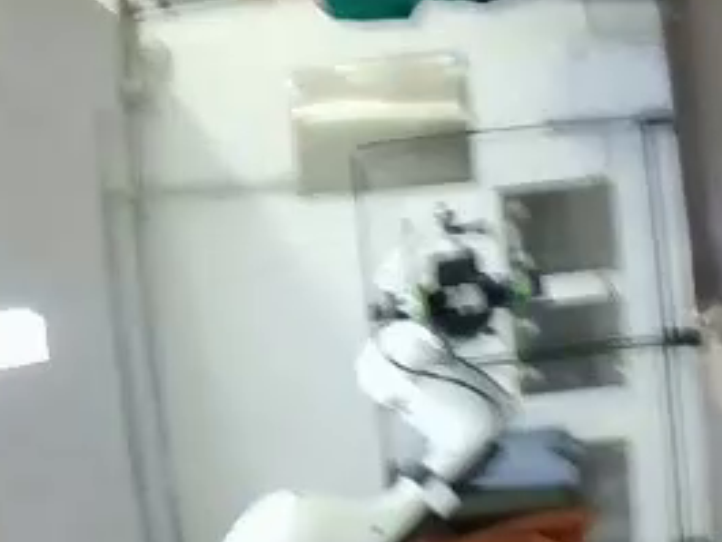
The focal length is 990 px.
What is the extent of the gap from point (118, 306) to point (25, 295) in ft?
2.801

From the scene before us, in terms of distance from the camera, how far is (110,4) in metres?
4.506

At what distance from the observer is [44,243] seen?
3740mm

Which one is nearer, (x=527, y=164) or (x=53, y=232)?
(x=53, y=232)

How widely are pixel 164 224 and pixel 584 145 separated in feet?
6.512

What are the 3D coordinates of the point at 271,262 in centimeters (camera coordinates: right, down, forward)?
(-41.5, -4.2, 454.0)

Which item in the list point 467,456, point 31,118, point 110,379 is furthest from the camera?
point 110,379

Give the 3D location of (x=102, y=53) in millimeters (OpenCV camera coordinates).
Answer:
(-1230, -1039, 4508)

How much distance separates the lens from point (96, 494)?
3854 millimetres

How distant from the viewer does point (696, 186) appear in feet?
3.277

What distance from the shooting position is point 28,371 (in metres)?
3.487

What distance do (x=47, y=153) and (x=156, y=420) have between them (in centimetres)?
133.4

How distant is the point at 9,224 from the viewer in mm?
3475

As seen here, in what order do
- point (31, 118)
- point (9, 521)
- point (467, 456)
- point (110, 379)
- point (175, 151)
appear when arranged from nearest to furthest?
point (467, 456) → point (9, 521) → point (31, 118) → point (110, 379) → point (175, 151)

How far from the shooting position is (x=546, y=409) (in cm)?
432.8

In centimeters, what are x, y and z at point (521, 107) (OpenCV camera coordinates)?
(72.2, -75.8, 445.4)

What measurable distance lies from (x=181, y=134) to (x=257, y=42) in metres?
0.571

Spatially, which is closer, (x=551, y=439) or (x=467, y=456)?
(x=467, y=456)

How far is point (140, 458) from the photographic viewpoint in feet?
14.207

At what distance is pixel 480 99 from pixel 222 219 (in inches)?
51.77

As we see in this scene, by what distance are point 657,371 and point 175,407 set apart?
7.286ft

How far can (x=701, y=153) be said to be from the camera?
0.977 metres

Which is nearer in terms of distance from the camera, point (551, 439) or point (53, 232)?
point (53, 232)
